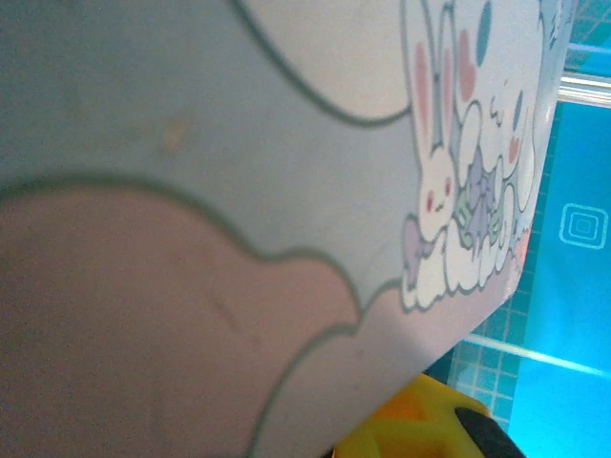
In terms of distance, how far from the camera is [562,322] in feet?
2.085

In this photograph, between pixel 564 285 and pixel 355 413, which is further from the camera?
pixel 564 285

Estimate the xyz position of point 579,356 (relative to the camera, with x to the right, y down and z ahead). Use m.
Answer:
(0.465, 0.217, 0.623)

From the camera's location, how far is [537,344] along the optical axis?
63.4cm

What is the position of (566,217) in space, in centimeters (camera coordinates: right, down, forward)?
(47.2, -2.1, 66.5)

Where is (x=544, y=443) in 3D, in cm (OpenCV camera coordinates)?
(39.4, 35.4, 60.5)

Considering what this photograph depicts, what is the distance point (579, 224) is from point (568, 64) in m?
0.287

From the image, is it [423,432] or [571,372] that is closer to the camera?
[423,432]

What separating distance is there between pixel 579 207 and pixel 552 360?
0.906 feet

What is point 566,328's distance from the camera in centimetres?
63.3

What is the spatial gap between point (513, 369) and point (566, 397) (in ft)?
0.298

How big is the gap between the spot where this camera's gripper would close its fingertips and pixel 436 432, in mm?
42

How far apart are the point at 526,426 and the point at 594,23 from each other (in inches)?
25.73

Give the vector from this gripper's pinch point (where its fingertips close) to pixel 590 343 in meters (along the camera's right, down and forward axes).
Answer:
(0.483, 0.162, 0.531)

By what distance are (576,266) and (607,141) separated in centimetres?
24.3

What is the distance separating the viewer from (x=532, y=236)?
666 mm

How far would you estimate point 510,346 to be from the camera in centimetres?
63.9

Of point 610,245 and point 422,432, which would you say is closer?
point 422,432

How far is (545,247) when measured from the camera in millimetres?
660

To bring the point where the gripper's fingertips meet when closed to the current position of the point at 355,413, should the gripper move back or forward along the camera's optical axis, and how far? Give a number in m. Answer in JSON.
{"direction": "back", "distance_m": 0.034}

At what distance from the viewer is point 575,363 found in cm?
62.2

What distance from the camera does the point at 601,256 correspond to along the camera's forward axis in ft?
2.120

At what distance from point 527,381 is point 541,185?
34.9 centimetres

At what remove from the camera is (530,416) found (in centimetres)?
61.5
